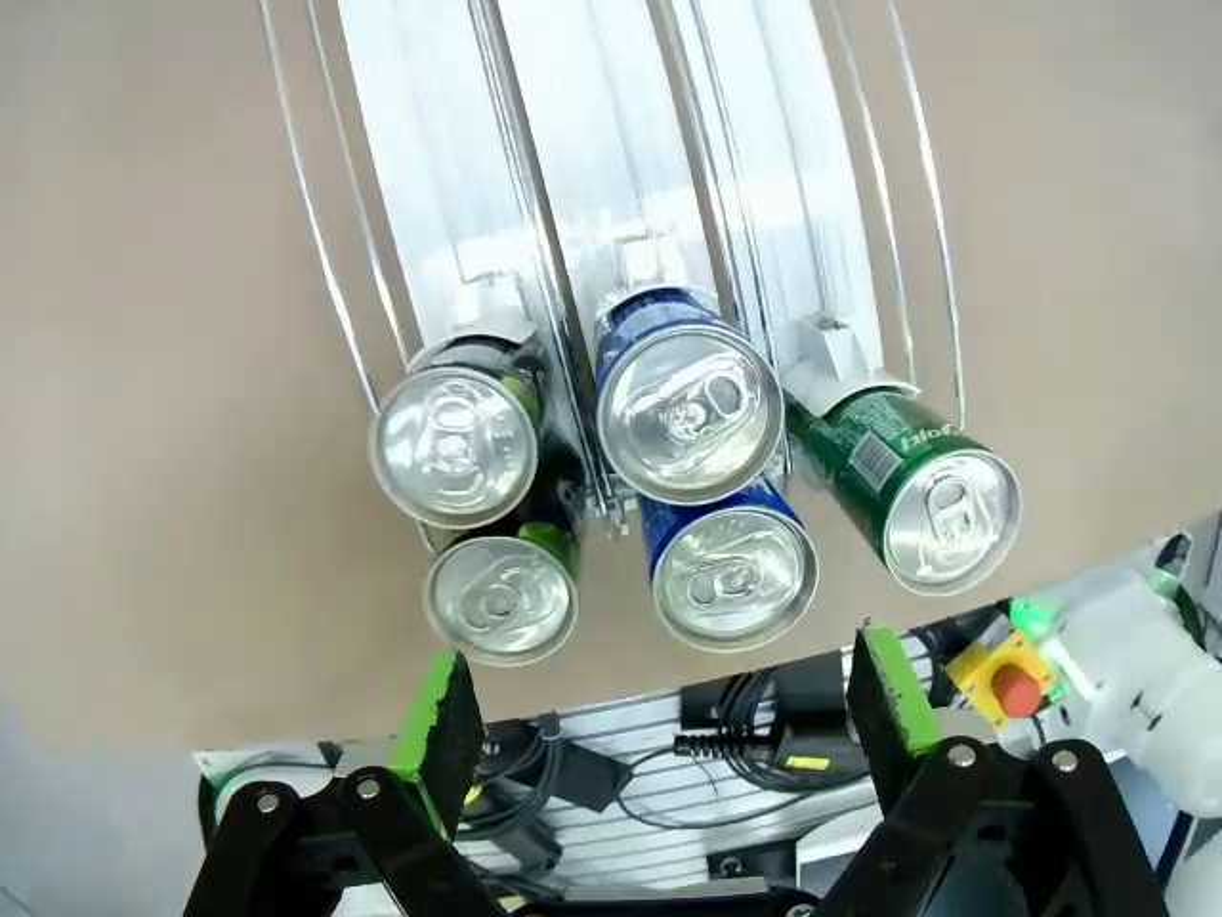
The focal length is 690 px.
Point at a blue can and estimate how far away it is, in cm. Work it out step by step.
Position in the image: (732, 562)
Edges: (652, 580), (814, 553)
Span in the image = sqrt((814 - 652)^2 + (580 - 553)^2) = 164 px
Physical span: about 5.0 cm
Distance from the camera = focal length * physical span / span in the image = 690 * 5.0 / 164 = 21.0 cm
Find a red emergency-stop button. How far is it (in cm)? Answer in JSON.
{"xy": [1020, 696], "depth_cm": 46.3}
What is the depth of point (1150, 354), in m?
0.326
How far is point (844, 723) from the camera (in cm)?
56.5
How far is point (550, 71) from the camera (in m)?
0.271
